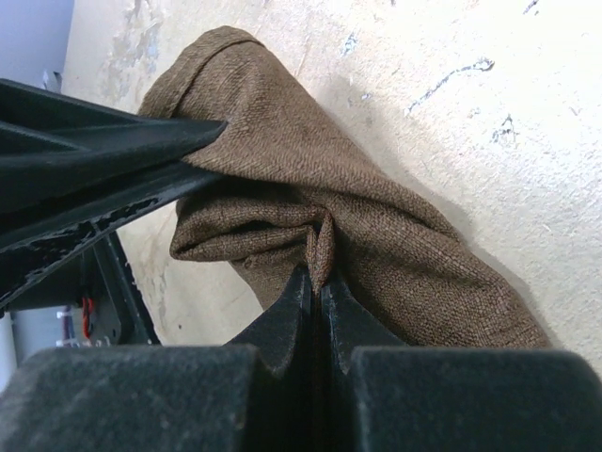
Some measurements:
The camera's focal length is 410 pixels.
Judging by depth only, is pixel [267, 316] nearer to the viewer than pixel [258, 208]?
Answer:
yes
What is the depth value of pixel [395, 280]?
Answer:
120mm
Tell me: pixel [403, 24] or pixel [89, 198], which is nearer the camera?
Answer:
pixel [89, 198]
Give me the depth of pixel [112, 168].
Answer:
107mm
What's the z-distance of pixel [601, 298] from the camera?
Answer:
94mm
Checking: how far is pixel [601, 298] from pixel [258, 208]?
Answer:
96mm
